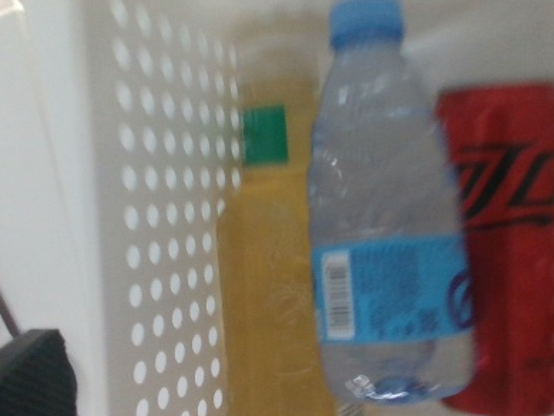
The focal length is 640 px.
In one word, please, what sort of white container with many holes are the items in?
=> Basket
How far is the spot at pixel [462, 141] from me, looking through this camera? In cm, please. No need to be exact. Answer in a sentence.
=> The distance from the camera to the spot at pixel [462, 141] is 27 centimeters.
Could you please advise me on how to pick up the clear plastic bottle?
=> Grip it gently but securely around its middle so that it neither slips nor gets crushed.
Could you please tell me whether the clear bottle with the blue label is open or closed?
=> The clear bottle is closed, with its cap on.
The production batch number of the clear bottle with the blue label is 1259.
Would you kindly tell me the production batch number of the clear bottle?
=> The production batch number of the clear bottle is 1259.
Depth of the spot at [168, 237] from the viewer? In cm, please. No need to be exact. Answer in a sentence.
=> From where the picture was taken, the spot at [168, 237] is about 27 centimeters away.
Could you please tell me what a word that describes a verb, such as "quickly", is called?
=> A word that describes a verb is called an adverb.
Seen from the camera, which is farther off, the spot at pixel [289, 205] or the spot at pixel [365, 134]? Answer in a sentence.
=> Comparing the spot at pixel [289, 205] with the spot at pixel [365, 134], the object at greater depth is the spot at pixel [289, 205].
